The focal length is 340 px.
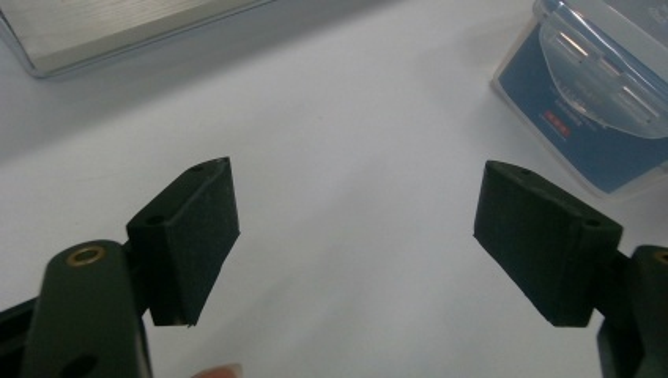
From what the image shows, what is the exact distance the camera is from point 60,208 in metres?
0.15

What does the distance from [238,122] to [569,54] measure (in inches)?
7.66

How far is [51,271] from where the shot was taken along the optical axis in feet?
0.21

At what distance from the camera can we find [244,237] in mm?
160

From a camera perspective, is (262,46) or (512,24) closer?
(262,46)

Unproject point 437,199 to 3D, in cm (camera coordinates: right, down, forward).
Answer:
(5.7, 0.6, 18.6)

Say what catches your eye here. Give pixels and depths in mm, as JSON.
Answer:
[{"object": "box", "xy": [594, 95], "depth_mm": 192}]

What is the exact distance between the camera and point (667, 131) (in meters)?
0.17

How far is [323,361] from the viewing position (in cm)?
13.8

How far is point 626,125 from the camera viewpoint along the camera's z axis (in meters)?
0.18

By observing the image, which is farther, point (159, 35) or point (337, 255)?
point (159, 35)

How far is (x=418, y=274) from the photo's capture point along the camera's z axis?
163 millimetres

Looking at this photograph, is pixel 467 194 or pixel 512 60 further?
pixel 512 60

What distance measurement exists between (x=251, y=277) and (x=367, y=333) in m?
0.06

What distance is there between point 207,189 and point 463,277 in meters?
0.13

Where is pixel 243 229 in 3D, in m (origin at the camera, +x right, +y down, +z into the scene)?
(-0.042, 0.019, 0.162)

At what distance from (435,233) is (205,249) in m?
0.12

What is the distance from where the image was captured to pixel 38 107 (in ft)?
0.59
